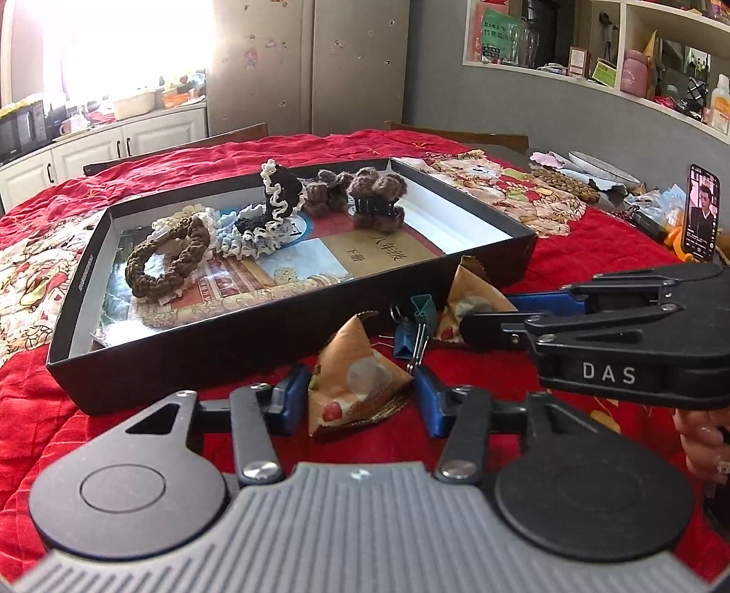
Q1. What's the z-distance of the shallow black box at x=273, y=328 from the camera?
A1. 155 mm.

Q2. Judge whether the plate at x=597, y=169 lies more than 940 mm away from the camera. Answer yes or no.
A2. No.

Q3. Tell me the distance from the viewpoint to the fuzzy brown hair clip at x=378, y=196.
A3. 258 mm.

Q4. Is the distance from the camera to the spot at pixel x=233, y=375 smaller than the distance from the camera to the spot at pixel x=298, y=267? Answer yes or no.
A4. Yes.

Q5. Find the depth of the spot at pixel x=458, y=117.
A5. 1266 mm.

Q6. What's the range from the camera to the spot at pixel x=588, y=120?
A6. 753 mm.

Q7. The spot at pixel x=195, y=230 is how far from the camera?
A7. 221 mm.

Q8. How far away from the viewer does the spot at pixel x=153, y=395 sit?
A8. 139 mm.

